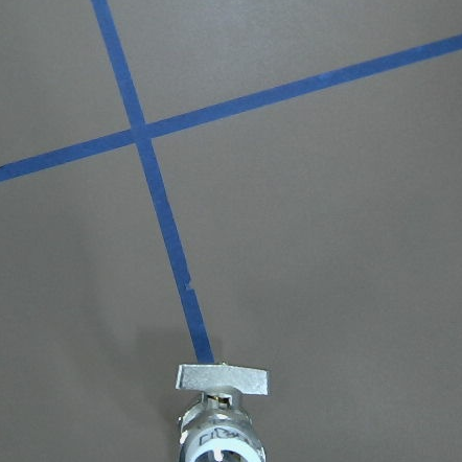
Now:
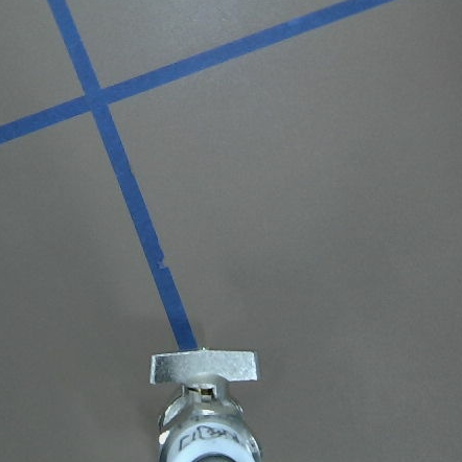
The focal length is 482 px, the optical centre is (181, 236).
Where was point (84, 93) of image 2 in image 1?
[130, 126]
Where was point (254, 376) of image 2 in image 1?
[265, 392]
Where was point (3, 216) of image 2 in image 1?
[51, 232]
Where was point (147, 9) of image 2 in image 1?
[193, 54]
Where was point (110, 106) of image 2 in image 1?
[153, 140]
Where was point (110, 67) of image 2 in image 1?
[155, 104]
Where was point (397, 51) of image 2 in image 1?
[416, 110]
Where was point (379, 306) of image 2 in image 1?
[379, 339]
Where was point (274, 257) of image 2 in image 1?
[289, 288]
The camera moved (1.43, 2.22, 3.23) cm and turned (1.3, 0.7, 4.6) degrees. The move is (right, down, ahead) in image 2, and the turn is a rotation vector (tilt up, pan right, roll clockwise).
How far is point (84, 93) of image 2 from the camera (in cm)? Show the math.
Same point in image 1: (130, 126)
Lens distortion: small
Without the rotation = (130, 126) rotated by (-1.3, -0.7, -4.6) degrees = (116, 142)
Parallax in y = 142 - 93 = 49 px
Pixels from centre = 142 - 236 = -94 px
Depth = (focal length * move down - pixels from centre * move ahead) / parallax = (482 * 2.22 - (-94) * 3.23) / 49 = (1070.04 - (-303.62)) / 49 = 1373.66 / 49 = 28.0 cm
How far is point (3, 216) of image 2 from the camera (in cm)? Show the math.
Same point in image 1: (51, 232)
Lens distortion: small
Without the rotation = (51, 232) rotated by (-1.3, -0.7, -4.6) degrees = (45, 254)
Parallax in x = 45 - 3 = 42 px
Pixels from centre = 45 - 181 = -136 px
Depth = (focal length * move right - pixels from centre * move ahead) / parallax = (482 * 1.43 - (-136) * 3.23) / 42 = (689.26 - (-439.28)) / 42 = 1128.54 / 42 = 26.9 cm
